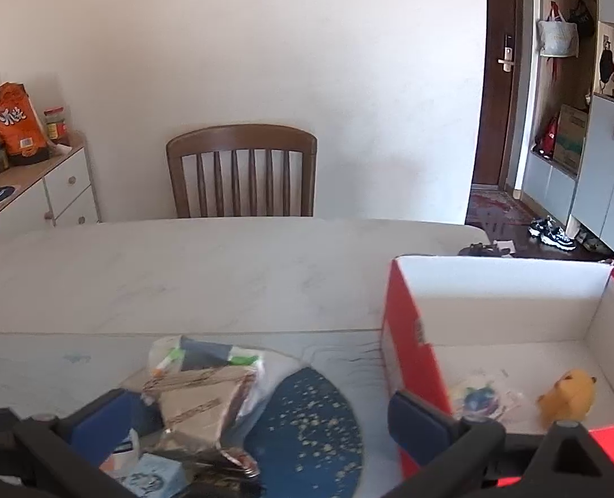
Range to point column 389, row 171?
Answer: around 1369 mm
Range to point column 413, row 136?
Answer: around 1317 mm
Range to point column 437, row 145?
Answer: around 1334 mm
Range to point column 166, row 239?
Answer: around 647 mm
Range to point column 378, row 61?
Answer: around 1194 mm
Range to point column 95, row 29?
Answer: around 1047 mm
